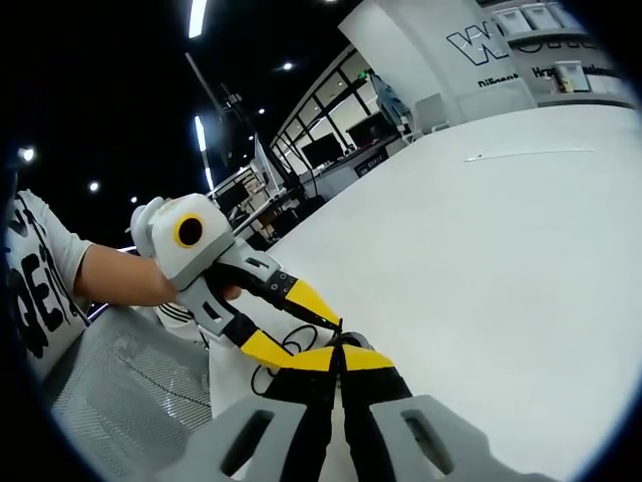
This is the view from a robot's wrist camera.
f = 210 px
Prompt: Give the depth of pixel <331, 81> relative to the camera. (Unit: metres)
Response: 2.927 m

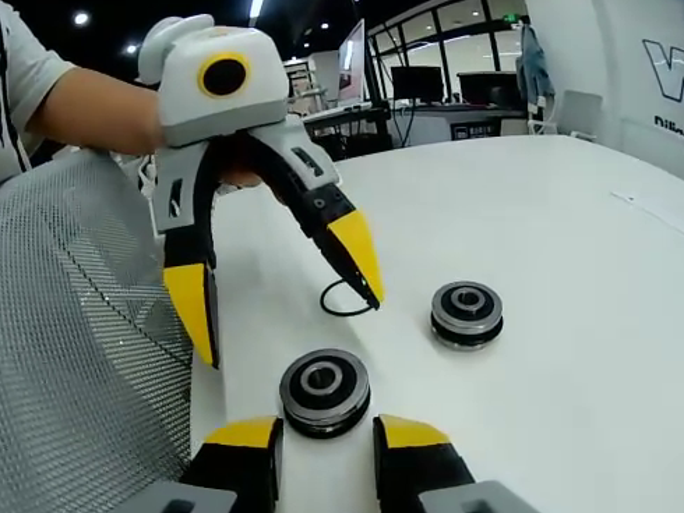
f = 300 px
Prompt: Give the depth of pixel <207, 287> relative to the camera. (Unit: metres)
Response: 0.126 m

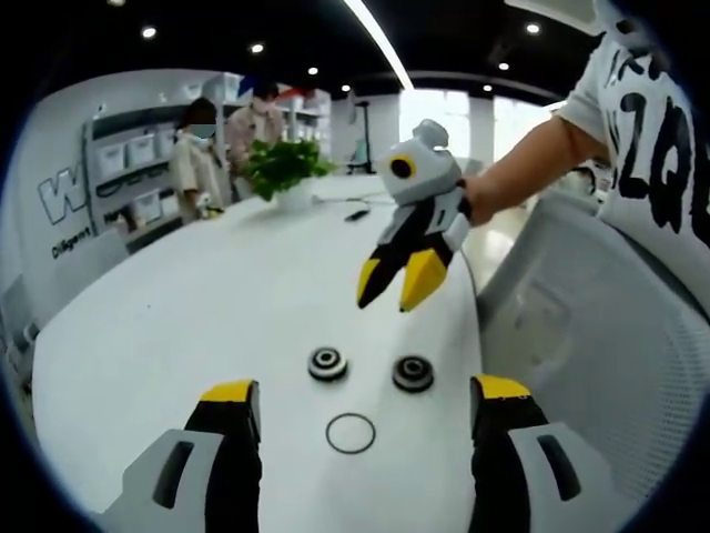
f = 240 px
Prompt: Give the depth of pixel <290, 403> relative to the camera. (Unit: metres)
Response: 0.203 m

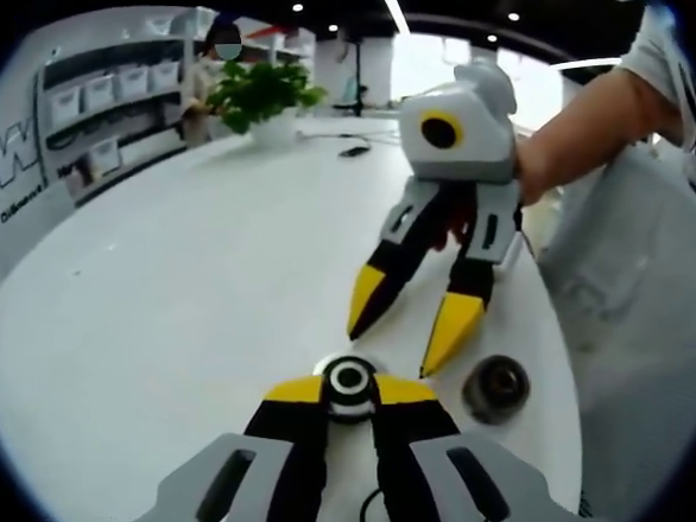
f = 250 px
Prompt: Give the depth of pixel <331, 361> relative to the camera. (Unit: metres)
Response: 0.134 m

